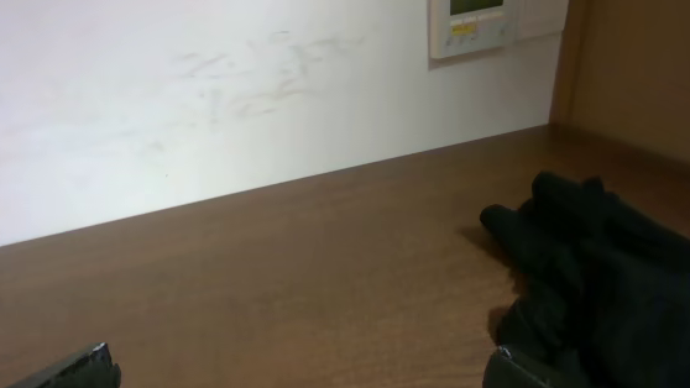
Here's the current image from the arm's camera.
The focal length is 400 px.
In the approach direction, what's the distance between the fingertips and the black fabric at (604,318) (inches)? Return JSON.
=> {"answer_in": 5.6}
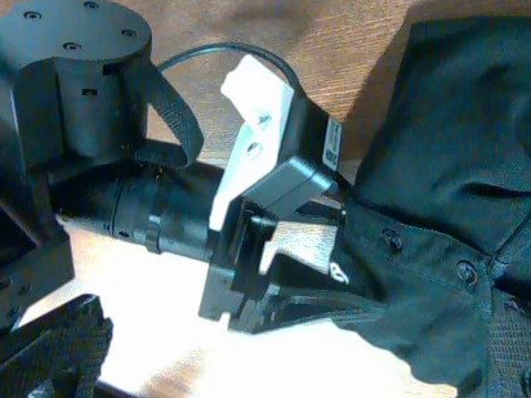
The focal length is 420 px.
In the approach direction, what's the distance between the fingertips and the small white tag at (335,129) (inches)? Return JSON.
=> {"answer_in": 4.7}
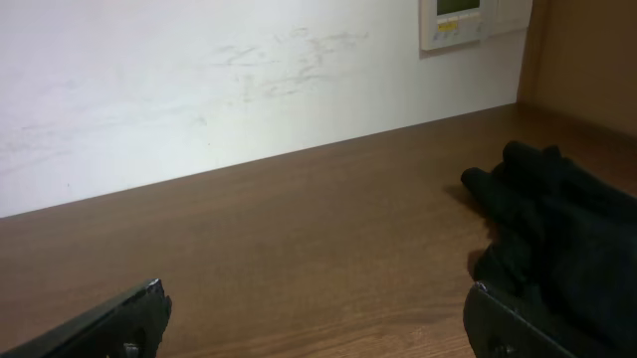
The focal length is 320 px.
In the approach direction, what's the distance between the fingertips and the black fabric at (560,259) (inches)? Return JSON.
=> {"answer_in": 5.6}
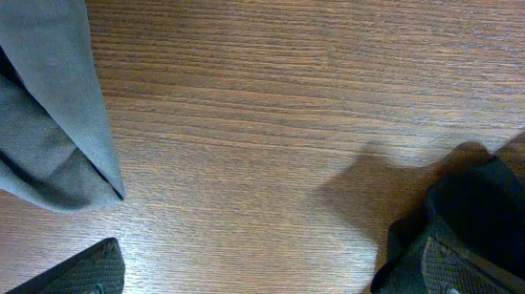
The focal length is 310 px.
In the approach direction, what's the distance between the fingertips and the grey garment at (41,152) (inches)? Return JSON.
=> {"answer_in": 1.7}
